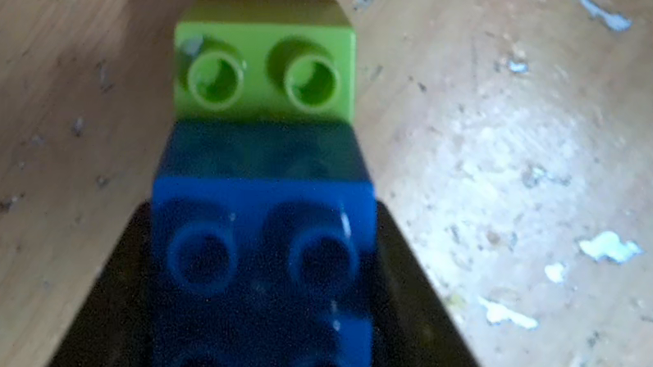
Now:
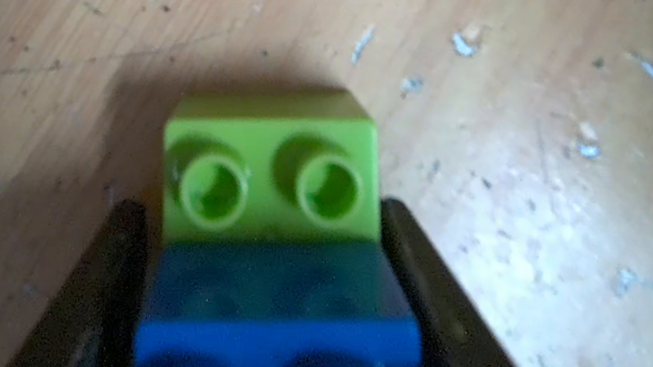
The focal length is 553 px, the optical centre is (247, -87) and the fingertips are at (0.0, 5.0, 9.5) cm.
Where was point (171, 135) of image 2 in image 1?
[181, 34]
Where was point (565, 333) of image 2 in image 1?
[478, 212]
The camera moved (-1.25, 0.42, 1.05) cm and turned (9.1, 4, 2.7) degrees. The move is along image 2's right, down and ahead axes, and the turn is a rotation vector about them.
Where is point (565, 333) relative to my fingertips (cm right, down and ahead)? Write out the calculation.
In image 1: (478, 212)
Lens distortion: small
Corrected for the turn = (478, 212) rotated by (-9.1, -4, -2.7) degrees = (472, 314)
Parallax in x = 472 - 565 = -93 px
Pixels from centre = 472 - 247 = 225 px
Depth = (focal length * move right - pixels from centre * move ahead) / parallax = (553 * (-1.25) - 225 * 1.05) / (-93) = (-691.25 - 236.25) / (-93) = -927.5 / (-93) = 10.0 cm
Right of the camera ≈ 5.7 cm
Down from the camera ≈ 7.1 cm
From the fingertips = (right, down, depth) - fingertips = (5.7, 7.1, 10.0) - (0.0, 5.0, 9.5) = (5.7, 2.1, 0.5) cm
Is that point where the fingertips would close? no
